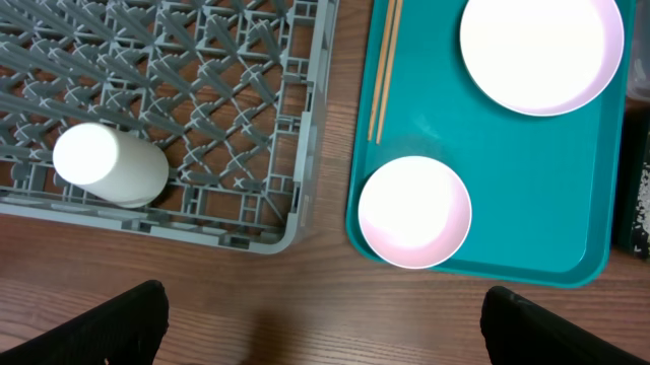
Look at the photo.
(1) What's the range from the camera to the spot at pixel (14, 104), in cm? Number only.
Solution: 36.4
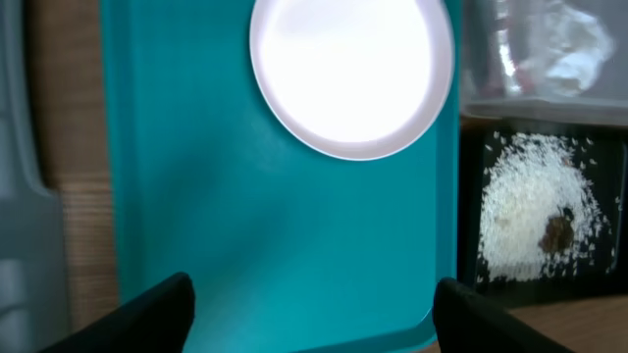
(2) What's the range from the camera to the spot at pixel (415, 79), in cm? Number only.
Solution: 30.6
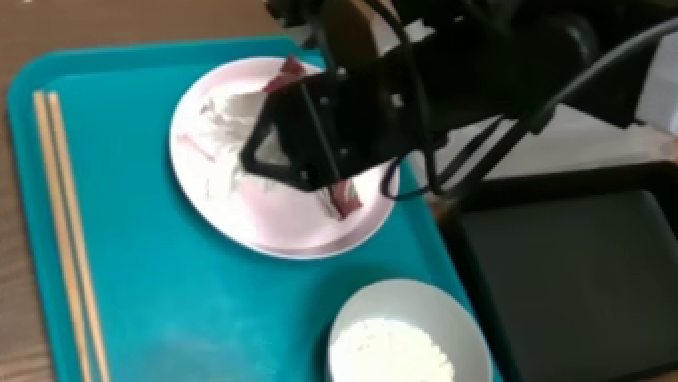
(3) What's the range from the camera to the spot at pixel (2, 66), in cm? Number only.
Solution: 50.0
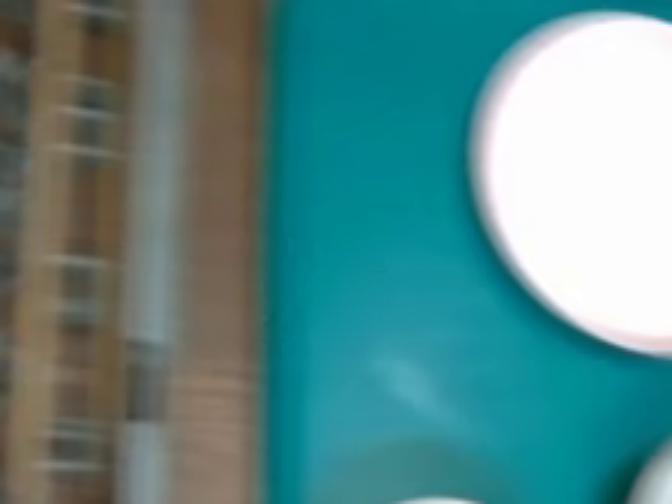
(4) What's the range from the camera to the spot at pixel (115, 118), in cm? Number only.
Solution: 46.8
